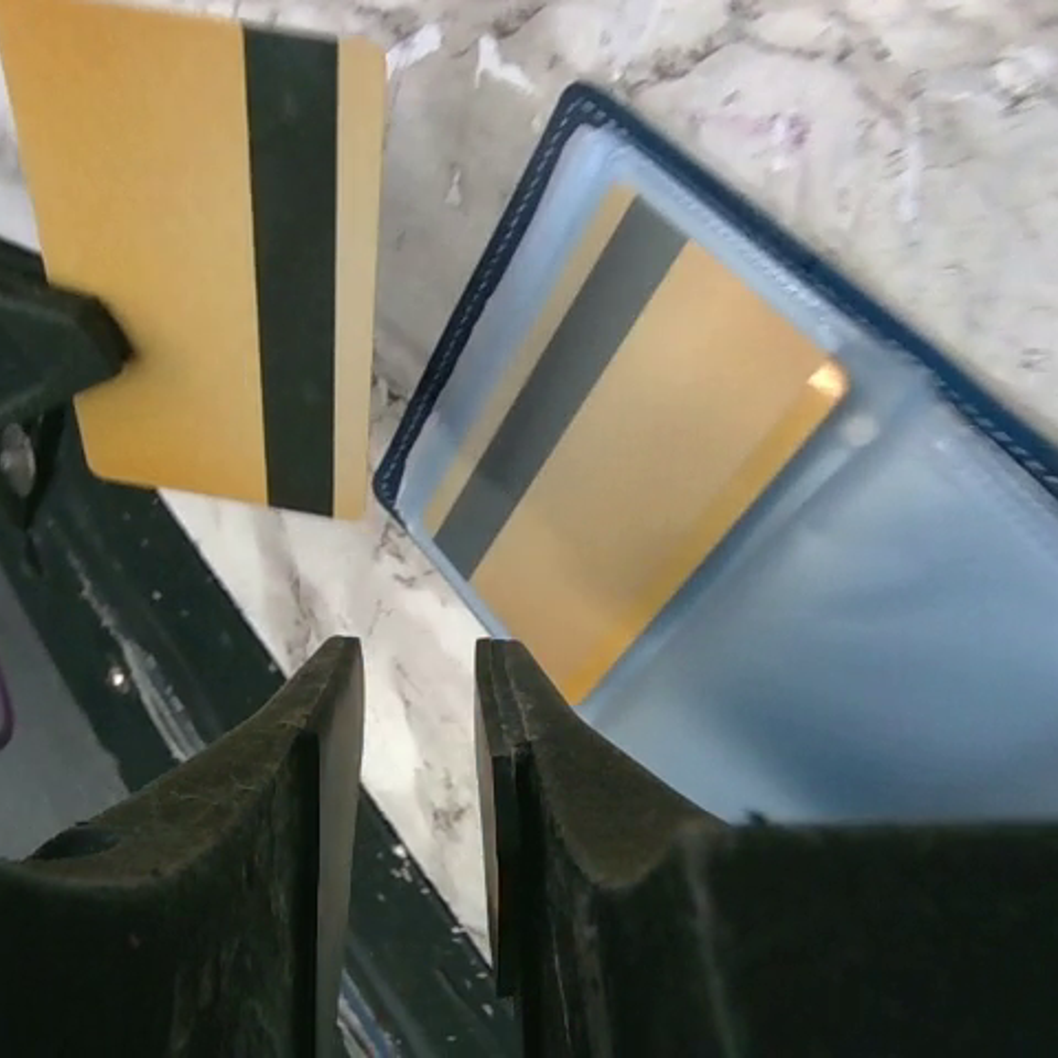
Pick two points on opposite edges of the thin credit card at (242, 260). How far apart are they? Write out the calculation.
True size ~ 5.3 cm
Edge pixels: (44, 250), (374, 267)
Apparent size = sqrt((374 - 44)**2 + (267 - 250)**2) = 330 px
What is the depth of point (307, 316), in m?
0.150
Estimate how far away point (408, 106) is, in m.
0.209
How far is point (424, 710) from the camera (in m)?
0.241
